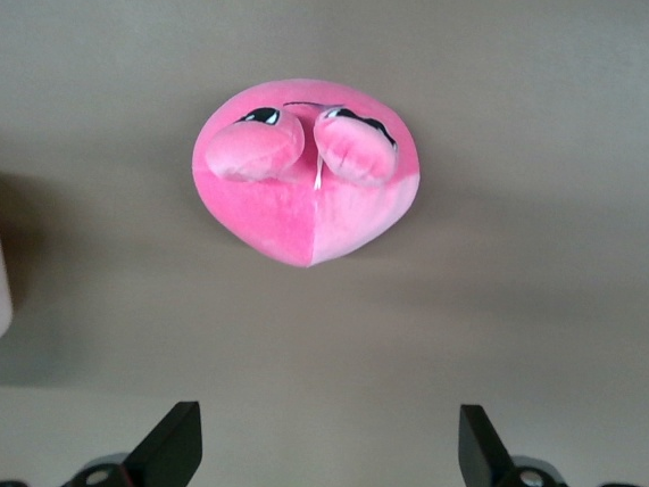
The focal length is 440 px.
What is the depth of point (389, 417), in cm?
54.9
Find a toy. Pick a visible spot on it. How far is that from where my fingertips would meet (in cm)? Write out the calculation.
Where the fingertips would meet: pixel (335, 415), depth ≈ 16.4 cm
Toy: pixel (307, 165), depth ≈ 29.1 cm
Forward = object depth − fingertip depth = 29.1 − 16.4 = 12.7 cm
Right of the fingertips ≈ -2.7 cm
Down from the fingertips ≈ -11.9 cm
Straight-line distance = √(forward² + right² + down²) = √(12.7² + (-2.7)² + (-11.9)²) = 17.6 cm
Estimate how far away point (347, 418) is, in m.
0.547
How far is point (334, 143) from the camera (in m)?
0.259
